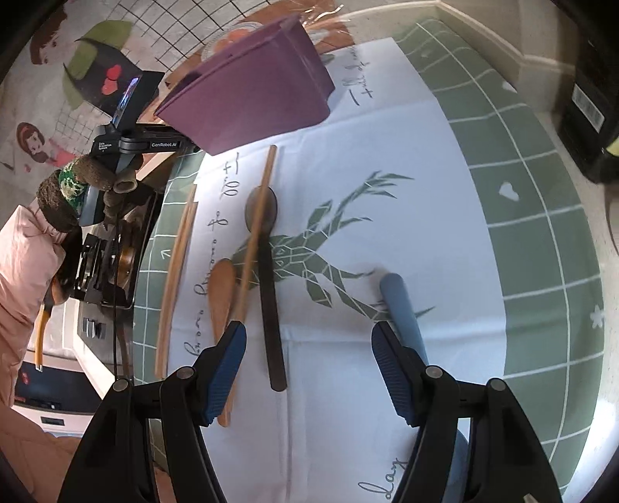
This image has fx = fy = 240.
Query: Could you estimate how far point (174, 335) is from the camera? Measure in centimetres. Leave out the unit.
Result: 21
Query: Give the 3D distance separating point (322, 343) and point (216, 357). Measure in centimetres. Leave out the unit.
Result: 7
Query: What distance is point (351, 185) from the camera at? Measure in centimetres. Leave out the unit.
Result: 17
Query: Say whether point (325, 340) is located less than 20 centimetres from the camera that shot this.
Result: Yep
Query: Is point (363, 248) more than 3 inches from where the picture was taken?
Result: Yep
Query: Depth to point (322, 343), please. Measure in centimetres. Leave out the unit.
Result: 14
